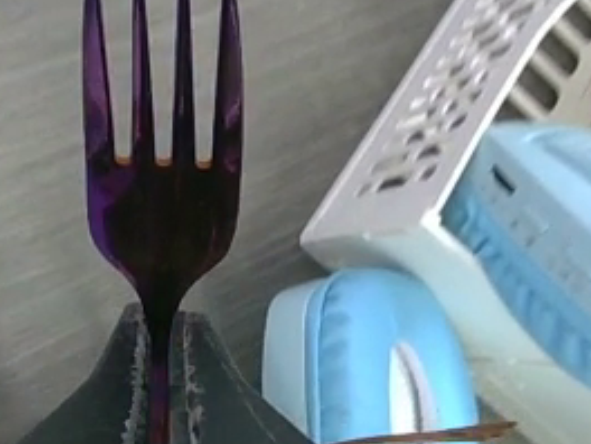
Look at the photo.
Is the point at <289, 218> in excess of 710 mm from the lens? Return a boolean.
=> False
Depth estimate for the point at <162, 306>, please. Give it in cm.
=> 14 cm.
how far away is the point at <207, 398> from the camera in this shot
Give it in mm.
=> 101 mm.
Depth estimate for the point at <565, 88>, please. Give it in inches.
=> 18 in.
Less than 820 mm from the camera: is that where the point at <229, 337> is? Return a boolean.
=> True
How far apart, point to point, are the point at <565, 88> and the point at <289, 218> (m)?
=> 0.16 m.
